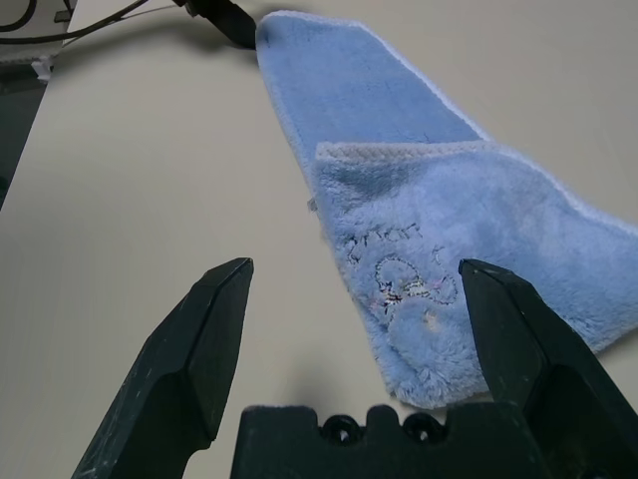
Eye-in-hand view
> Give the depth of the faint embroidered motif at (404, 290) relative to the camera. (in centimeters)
Approx. 15.4 cm.
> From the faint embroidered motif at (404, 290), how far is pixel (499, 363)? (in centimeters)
Approx. 6.3 cm.
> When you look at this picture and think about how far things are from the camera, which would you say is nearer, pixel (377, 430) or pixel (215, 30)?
Pixel (377, 430).
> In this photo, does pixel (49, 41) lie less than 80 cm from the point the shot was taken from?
Yes.
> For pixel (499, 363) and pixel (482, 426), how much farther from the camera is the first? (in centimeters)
Approx. 3.2 cm.
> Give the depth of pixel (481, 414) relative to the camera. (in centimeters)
Approx. 6.2 cm.
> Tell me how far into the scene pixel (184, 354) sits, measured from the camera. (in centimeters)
Approx. 7.6 cm.
